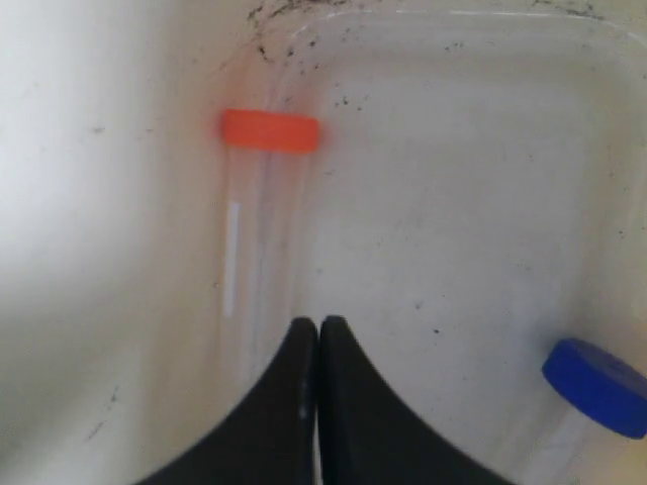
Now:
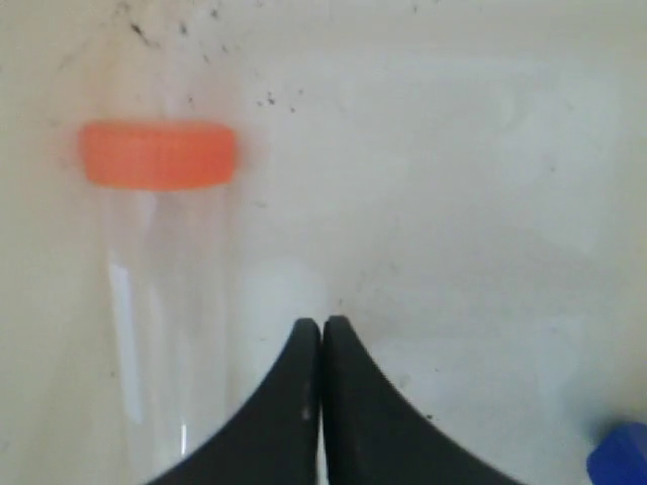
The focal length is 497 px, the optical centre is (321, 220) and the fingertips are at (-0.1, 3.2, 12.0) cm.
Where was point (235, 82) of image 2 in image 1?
[322, 89]
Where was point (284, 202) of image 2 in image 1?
[349, 170]
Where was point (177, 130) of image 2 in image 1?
[283, 116]
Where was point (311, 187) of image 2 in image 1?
[368, 161]
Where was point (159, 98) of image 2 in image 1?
[268, 96]
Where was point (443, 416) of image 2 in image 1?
[445, 330]
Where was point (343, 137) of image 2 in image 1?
[392, 128]
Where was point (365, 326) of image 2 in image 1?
[393, 262]
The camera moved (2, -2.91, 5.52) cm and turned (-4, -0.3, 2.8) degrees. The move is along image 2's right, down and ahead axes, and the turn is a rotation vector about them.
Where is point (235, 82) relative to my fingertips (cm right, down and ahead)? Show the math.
Same point in image 1: (322, 89)
Lens distortion: small
Corrected for the turn = (322, 89) rotated by (4, 0.3, -2.8) degrees = (317, 51)
Parallax in x = 317 - 235 = 82 px
Pixels from centre = 317 - 321 = -4 px
Depth = (focal length · move right - pixels from centre · move ahead) / parallax = (497 · 2 - (-4) · 5.52) / 82 = (994 - (-22.08)) / 82 = 1016.08 / 82 = 12.4 cm
Right of the camera = (x - centre x) · depth / focal length = (235 - 321) · 12.4 / 497 = -2.1 cm
Down from the camera = (y - centre y) · depth / focal length = (82 - 220) · 12.4 / 497 = -3.4 cm
Offset = (right, down, depth) - fingertips = (-2.1, -3.4, 12.4) - (-0.1, 3.2, 12.0) = (-2.0, -6.6, 0.4) cm
Is that point where the fingertips would close? no
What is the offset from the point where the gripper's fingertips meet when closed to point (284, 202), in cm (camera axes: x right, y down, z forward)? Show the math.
Same point in image 1: (349, 170)
Lens distortion: small
Corrected for the turn = (349, 170) rotated by (4, 0.3, -2.8) degrees = (349, 133)
Parallax in y = 133 - 202 = -69 px
Pixels from centre = 133 - 220 = -87 px
Depth = (focal length · move down - pixels from centre · move ahead) / parallax = (497 · (-2.91) - (-87) · 5.52) / (-69) = (-1446.27 - (-480.24)) / (-69) = -966.03 / (-69) = 14.0 cm
Right of the camera = (x - centre x) · depth / focal length = (284 - 321) · 14.0 / 497 = -1.0 cm
Down from the camera = (y - centre y) · depth / focal length = (202 - 220) · 14.0 / 497 = -0.5 cm
Offset = (right, down, depth) - fingertips = (-1.0, -0.5, 14.0) - (-0.1, 3.2, 12.0) = (-0.9, -3.7, 2.0) cm
Is that point where the fingertips would close? no
